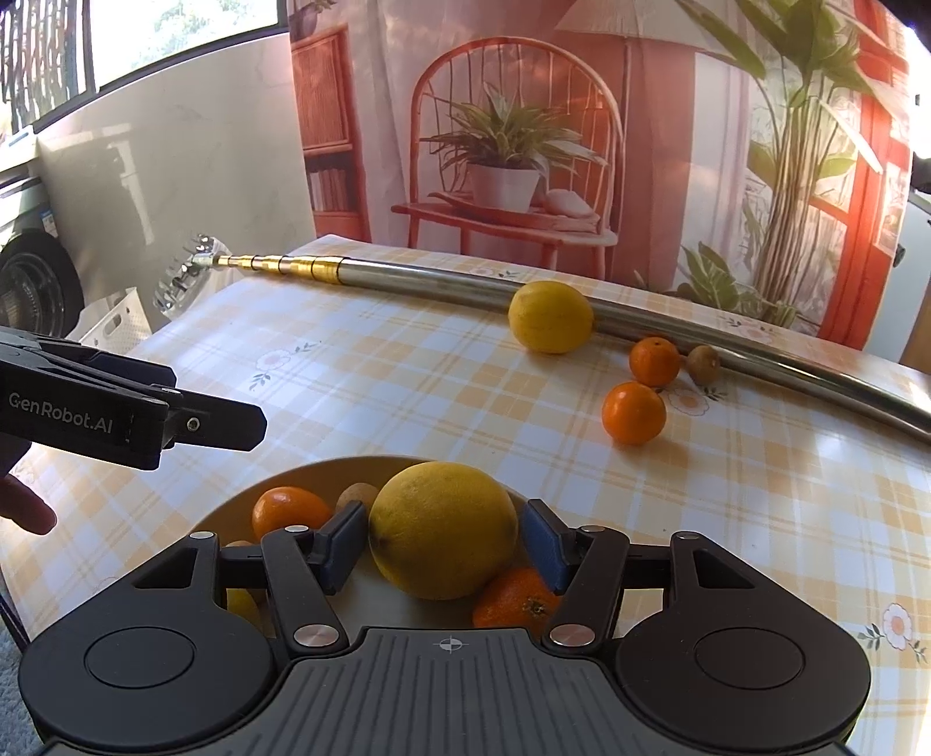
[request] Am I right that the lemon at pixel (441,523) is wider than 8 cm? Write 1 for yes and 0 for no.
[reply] 0
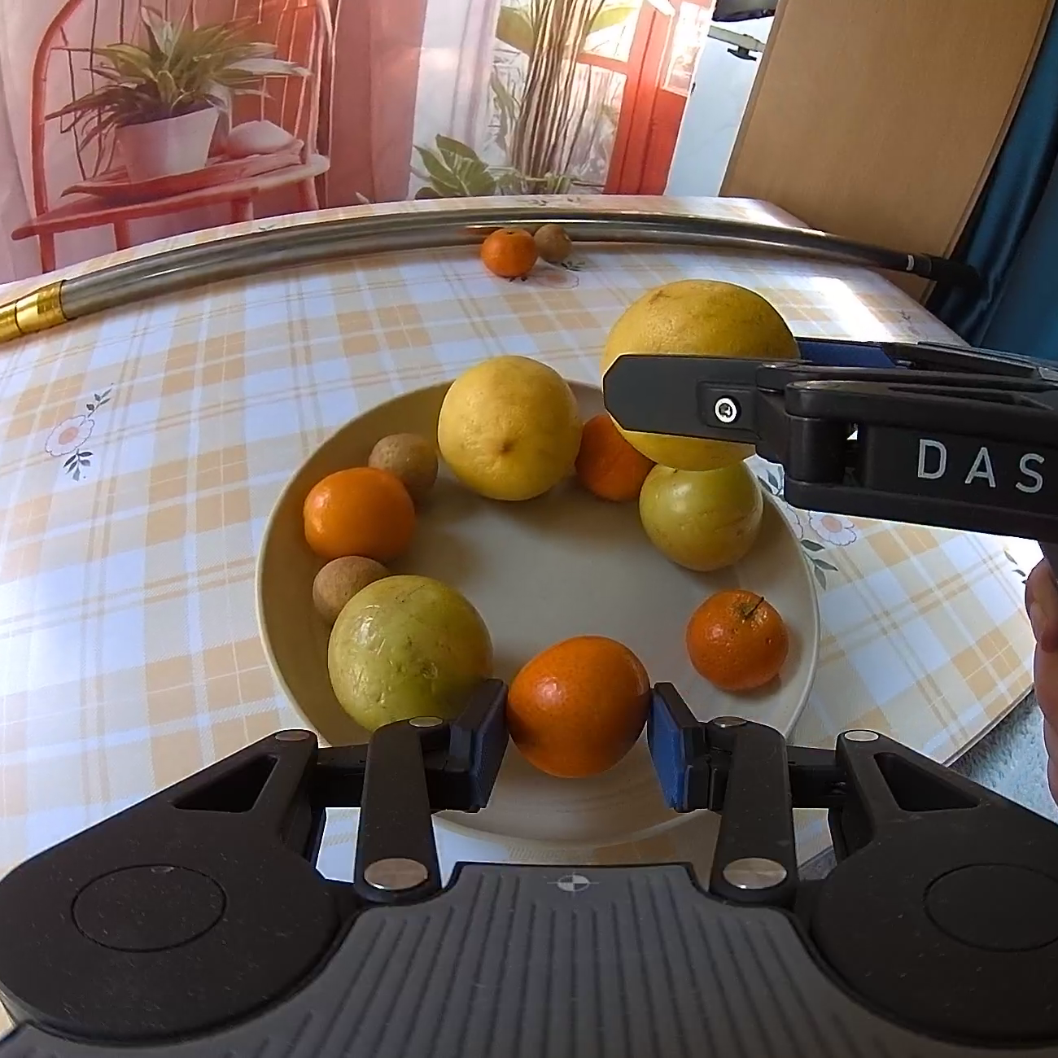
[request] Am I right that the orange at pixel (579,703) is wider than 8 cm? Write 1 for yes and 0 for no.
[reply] 0
